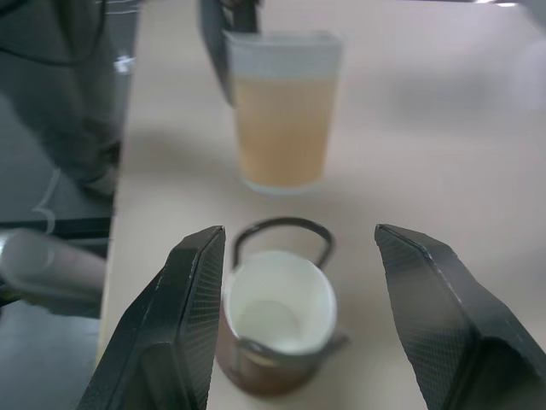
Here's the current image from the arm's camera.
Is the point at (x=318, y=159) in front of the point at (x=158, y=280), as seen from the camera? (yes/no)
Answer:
no
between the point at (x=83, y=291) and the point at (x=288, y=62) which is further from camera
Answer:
the point at (x=83, y=291)
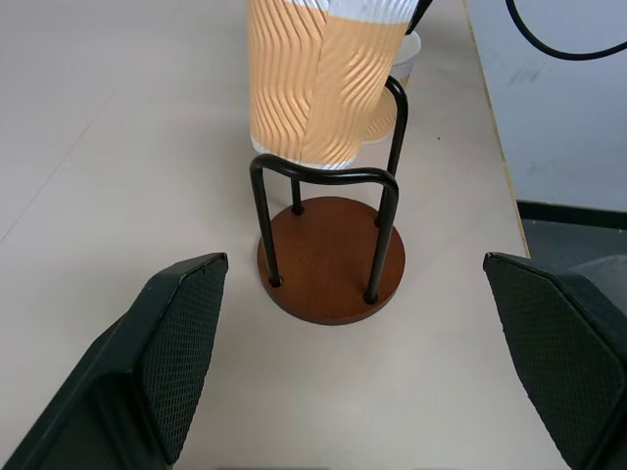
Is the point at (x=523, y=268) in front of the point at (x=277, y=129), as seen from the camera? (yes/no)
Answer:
yes
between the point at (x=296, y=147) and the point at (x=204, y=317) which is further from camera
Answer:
the point at (x=296, y=147)
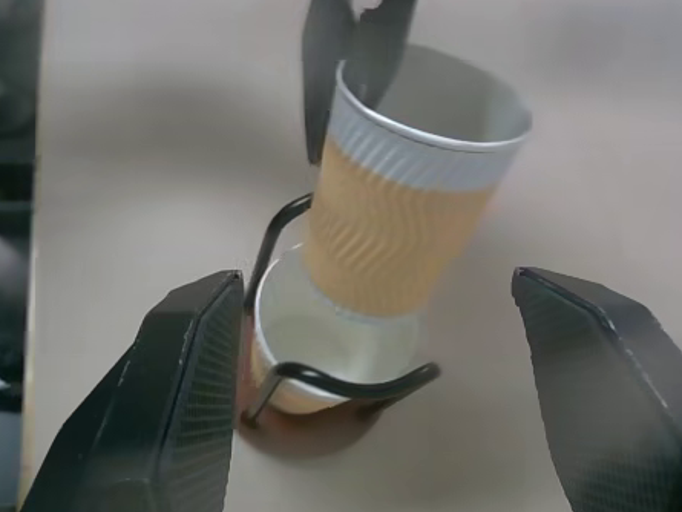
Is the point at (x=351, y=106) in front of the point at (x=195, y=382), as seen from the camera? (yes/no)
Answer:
no
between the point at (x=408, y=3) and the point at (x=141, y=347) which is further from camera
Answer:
the point at (x=408, y=3)
